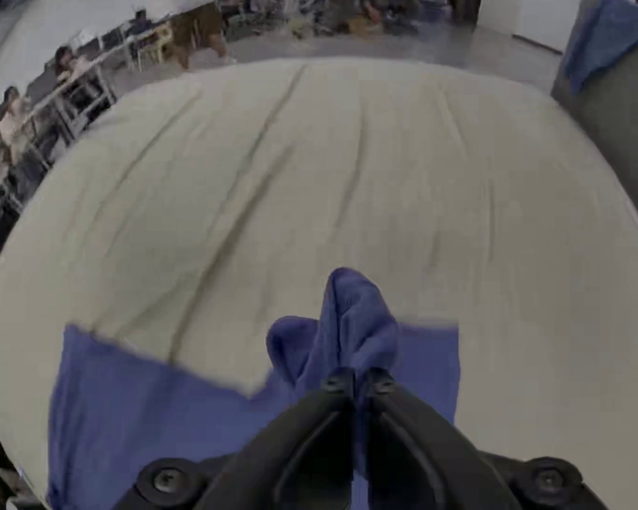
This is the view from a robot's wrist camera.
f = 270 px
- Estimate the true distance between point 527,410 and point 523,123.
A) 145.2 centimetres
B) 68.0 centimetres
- B) 68.0 centimetres
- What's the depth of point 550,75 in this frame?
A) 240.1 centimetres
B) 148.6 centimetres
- A) 240.1 centimetres
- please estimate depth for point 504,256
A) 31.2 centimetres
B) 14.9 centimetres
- A) 31.2 centimetres
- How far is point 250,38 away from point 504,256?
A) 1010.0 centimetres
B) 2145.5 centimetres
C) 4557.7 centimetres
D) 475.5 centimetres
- D) 475.5 centimetres
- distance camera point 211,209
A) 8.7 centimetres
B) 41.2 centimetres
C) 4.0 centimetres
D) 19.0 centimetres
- B) 41.2 centimetres
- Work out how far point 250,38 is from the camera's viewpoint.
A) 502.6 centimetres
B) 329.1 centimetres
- B) 329.1 centimetres
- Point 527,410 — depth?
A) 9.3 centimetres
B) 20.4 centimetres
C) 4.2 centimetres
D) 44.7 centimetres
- B) 20.4 centimetres
